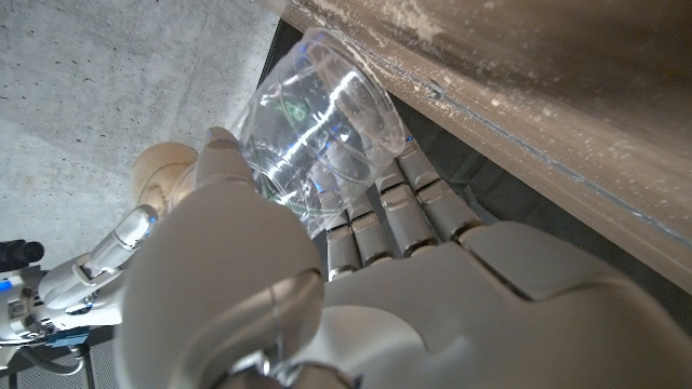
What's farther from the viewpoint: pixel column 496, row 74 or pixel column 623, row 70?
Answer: pixel column 496, row 74
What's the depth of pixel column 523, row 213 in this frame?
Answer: 0.412 m
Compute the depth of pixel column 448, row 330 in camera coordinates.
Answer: 0.053 m
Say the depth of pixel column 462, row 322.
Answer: 0.053 m
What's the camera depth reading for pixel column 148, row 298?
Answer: 0.047 m
